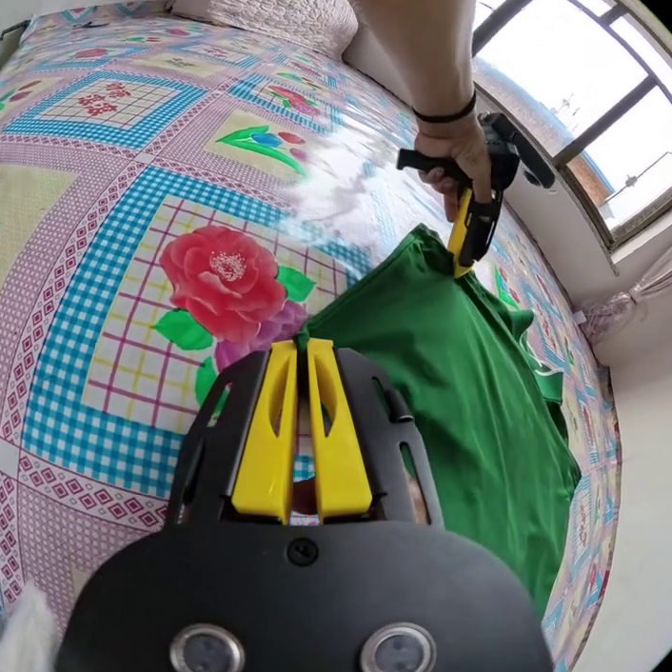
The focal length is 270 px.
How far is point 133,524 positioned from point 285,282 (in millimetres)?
258

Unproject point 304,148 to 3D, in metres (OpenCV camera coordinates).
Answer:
(-0.053, -0.353, 0.438)

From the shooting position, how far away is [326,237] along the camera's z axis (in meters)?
0.345

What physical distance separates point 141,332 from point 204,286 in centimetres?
7.1

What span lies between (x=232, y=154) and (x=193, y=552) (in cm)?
44.4

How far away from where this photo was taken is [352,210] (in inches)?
16.18

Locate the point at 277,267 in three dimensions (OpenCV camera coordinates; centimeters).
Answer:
(-6.2, -7.4, 27.9)

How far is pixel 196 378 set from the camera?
193 millimetres

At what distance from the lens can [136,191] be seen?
0.730ft

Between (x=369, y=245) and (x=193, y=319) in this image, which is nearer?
(x=193, y=319)

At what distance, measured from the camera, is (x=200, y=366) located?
0.652 ft

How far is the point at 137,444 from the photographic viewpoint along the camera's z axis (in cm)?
15.1

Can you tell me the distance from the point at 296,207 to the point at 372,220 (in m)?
0.146

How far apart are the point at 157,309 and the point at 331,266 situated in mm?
203

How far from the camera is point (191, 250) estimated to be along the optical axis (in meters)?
0.234

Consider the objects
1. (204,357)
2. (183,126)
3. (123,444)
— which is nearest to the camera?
(123,444)

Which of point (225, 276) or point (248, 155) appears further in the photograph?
point (248, 155)

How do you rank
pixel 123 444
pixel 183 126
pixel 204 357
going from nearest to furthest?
pixel 123 444 → pixel 204 357 → pixel 183 126

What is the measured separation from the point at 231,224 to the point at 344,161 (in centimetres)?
34.8

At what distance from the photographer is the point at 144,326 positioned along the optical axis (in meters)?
0.185

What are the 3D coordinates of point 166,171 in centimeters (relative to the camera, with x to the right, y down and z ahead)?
(-20.2, -20.5, 25.3)

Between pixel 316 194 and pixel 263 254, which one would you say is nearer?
pixel 263 254

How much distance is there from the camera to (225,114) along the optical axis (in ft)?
1.225
